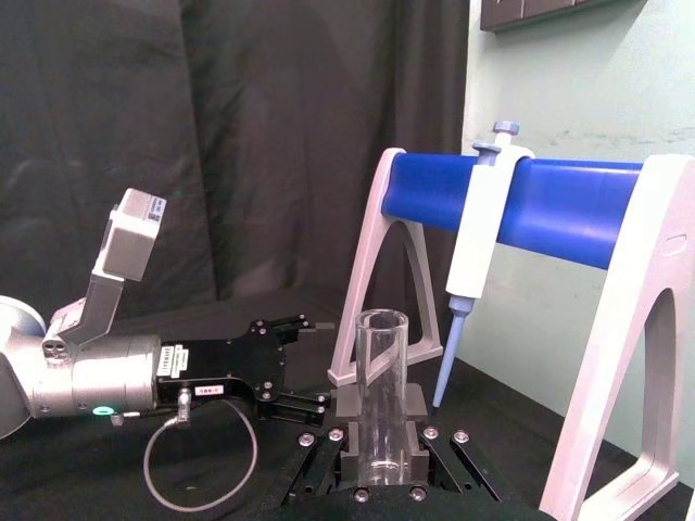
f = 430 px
which nearer the tube at column 380, row 403 vs point column 211, row 84: the tube at column 380, row 403
viewer distance to point column 649, row 409: 34cm
point column 605, row 67 camera distance: 63cm
closer: point column 273, row 399 or point column 521, row 331: point column 273, row 399
depth at point column 599, row 97: 65cm
range to point column 54, row 38: 56cm
